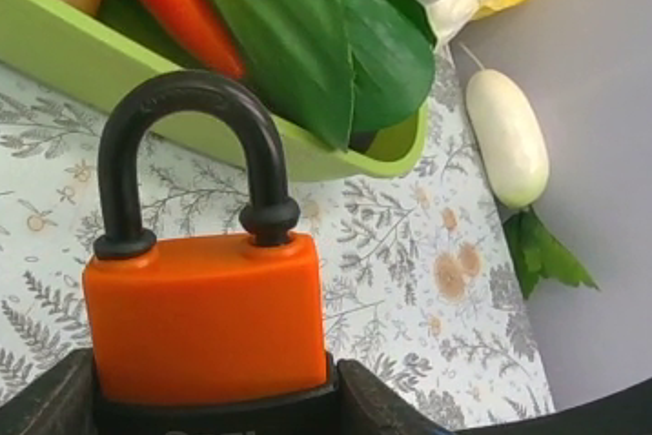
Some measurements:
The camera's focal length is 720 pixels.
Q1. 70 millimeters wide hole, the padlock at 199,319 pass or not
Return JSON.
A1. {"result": true}

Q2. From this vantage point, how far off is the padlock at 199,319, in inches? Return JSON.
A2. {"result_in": 4.8}

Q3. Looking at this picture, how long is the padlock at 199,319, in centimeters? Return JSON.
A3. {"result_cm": 5.7}

